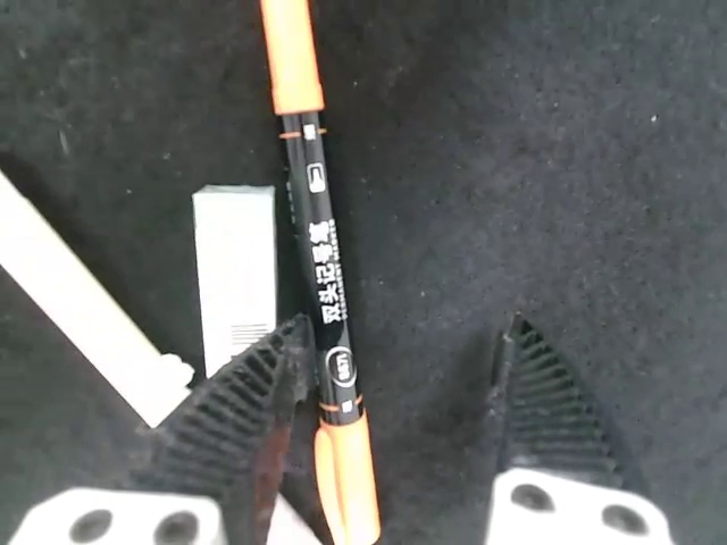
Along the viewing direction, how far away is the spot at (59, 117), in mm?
approximately 114 millimeters
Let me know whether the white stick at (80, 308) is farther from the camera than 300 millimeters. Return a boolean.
false
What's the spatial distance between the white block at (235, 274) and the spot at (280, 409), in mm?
approximately 34 millimeters
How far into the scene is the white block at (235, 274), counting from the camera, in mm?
approximately 123 millimeters
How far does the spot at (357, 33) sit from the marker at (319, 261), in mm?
approximately 53 millimeters
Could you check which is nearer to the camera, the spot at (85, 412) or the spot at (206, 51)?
the spot at (206, 51)
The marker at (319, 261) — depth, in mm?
approximately 125 millimeters
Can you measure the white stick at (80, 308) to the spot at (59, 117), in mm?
approximately 44 millimeters
